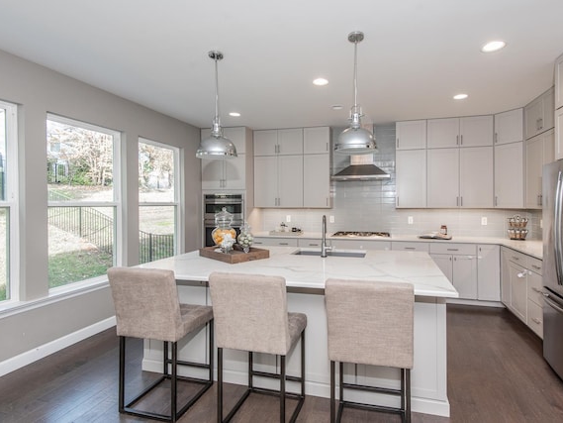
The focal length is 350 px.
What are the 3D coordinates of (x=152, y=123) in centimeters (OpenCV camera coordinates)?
(-168, -115, 450)

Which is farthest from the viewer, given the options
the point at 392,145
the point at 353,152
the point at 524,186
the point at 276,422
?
the point at 392,145

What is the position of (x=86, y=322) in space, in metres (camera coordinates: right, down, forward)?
(-1.99, 1.13, 3.52)

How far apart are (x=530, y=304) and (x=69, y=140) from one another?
16.3 feet

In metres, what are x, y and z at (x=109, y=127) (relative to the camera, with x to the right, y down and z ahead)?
(-1.91, -0.93, 3.82)

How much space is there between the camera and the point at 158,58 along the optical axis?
114 inches

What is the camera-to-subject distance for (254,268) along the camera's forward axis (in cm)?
249

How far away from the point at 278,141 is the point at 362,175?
1.48m

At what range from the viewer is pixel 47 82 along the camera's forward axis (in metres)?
3.14

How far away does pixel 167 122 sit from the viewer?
4.80m

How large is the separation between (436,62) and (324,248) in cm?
188

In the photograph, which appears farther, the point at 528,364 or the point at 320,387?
the point at 528,364

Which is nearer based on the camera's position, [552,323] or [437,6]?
[437,6]

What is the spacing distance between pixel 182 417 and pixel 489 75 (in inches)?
150

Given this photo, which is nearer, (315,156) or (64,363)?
(64,363)

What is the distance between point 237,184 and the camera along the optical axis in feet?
17.6

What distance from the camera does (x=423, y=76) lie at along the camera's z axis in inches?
129

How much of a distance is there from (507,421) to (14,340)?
3677mm

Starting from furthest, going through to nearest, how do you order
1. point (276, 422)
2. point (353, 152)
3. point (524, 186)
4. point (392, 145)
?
point (392, 145)
point (524, 186)
point (353, 152)
point (276, 422)

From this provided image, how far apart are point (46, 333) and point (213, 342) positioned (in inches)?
67.1

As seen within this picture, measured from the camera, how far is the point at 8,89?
9.24ft

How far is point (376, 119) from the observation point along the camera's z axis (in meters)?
4.88

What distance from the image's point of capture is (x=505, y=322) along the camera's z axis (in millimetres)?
3951
